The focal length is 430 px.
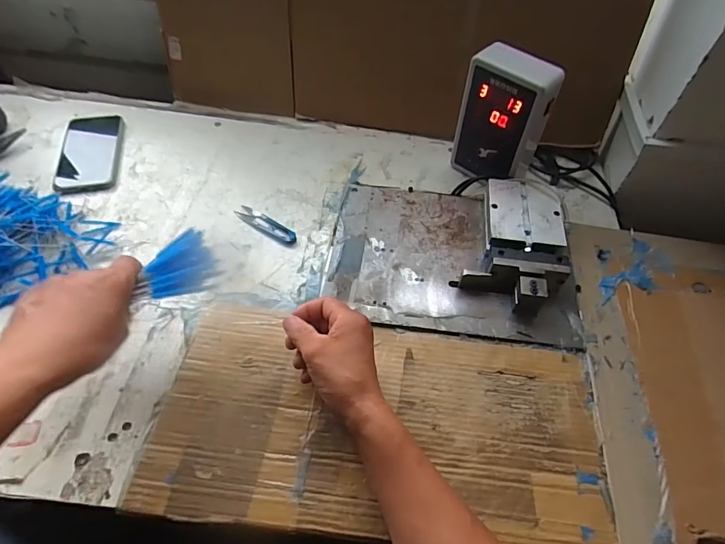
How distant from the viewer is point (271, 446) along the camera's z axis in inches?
17.04

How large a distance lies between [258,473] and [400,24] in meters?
0.66

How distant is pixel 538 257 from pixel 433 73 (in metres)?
0.38

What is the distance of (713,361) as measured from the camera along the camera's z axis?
18.85 inches

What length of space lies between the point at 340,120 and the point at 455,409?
548mm

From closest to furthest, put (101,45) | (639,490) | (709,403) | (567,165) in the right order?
1. (639,490)
2. (709,403)
3. (567,165)
4. (101,45)

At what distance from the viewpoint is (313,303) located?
0.45m

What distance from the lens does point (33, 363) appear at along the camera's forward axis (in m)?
0.32

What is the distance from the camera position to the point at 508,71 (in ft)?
1.71

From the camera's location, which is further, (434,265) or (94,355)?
(434,265)

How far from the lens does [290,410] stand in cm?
45.2

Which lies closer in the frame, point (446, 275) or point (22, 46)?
point (446, 275)

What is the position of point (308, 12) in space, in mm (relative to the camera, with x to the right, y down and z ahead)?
(-81, -403, 676)

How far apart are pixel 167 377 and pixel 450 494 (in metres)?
0.32

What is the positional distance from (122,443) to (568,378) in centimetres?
47.2

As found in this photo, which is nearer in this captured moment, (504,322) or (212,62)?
(504,322)

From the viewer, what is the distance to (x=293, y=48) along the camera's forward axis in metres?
0.71

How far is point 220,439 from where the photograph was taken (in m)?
0.44

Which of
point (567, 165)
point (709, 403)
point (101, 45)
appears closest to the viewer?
point (709, 403)

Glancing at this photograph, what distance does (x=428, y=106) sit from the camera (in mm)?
736

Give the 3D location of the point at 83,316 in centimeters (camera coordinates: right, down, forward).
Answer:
(-21.9, 3.5, 35.4)

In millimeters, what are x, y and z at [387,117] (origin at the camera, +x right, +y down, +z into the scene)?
(46, -276, 764)

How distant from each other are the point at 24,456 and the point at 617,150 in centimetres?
85.1
